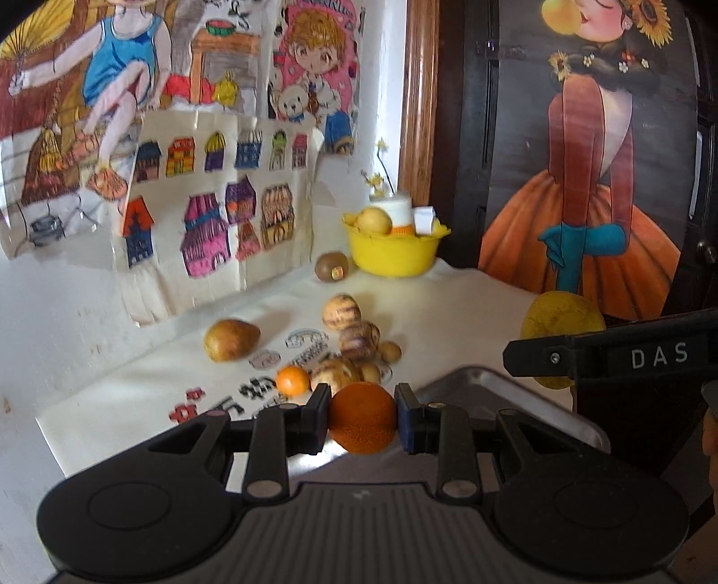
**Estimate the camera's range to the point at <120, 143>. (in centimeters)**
25.8

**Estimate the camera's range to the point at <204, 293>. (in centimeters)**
42.4

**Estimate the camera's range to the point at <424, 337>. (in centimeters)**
46.2

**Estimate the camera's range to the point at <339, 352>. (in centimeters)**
42.1

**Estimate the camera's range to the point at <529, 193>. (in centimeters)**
76.6

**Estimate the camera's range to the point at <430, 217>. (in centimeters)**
64.6

